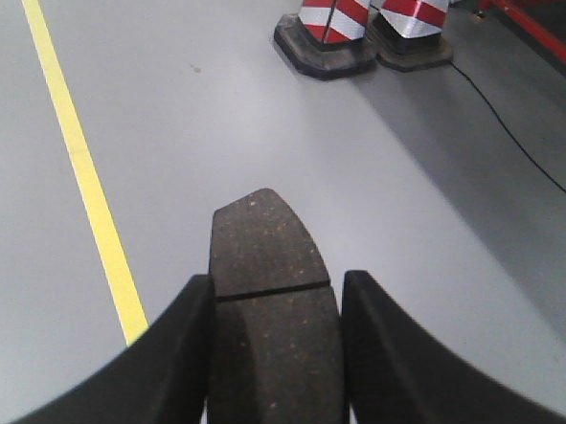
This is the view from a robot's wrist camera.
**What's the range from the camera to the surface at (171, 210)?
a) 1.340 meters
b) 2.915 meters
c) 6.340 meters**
a

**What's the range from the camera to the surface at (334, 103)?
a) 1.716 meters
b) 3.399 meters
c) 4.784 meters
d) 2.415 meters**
a

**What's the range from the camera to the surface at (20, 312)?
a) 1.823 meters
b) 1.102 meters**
b

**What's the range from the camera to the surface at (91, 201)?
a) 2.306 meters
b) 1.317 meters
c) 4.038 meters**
b

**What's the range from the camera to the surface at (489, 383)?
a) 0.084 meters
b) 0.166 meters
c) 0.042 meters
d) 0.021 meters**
a

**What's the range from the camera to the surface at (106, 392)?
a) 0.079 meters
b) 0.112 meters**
a

